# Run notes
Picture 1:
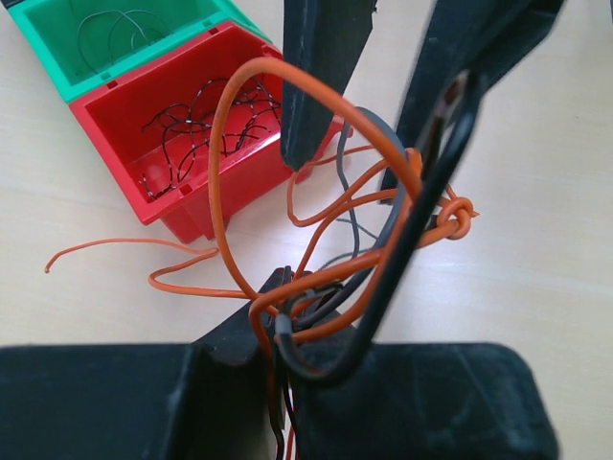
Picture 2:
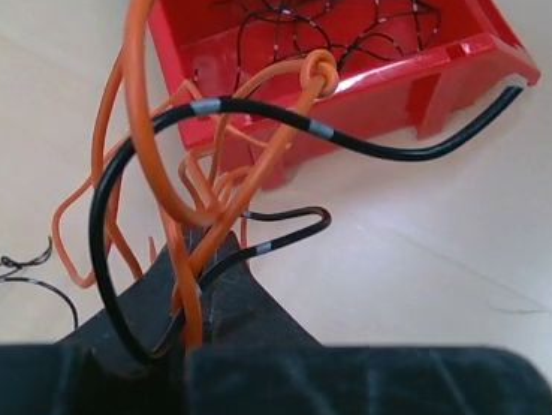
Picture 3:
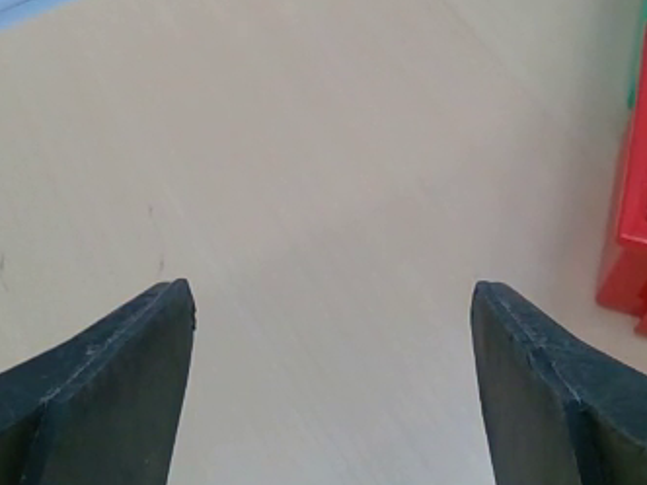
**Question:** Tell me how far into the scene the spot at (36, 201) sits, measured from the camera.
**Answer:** 401 mm

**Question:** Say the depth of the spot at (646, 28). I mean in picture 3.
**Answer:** 333 mm

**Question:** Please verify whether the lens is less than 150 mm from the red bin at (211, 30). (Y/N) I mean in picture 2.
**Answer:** N

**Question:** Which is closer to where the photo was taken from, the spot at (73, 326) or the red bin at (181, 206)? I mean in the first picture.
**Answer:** The red bin at (181, 206)

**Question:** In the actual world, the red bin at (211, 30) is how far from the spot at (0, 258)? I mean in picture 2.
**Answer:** 181 mm

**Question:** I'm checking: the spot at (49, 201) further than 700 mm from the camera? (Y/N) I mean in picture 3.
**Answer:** N

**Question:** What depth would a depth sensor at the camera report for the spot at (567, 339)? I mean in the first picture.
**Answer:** 283 mm

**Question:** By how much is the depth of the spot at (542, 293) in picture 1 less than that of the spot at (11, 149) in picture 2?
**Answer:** 45 mm

